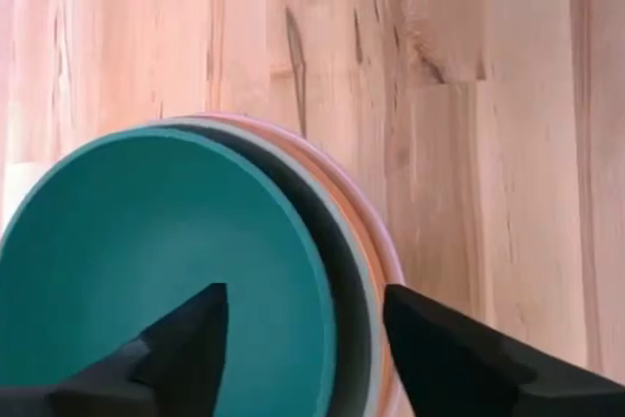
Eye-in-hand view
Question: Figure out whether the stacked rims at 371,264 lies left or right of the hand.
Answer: right

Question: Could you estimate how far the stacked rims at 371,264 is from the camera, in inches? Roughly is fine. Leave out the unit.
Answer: 6

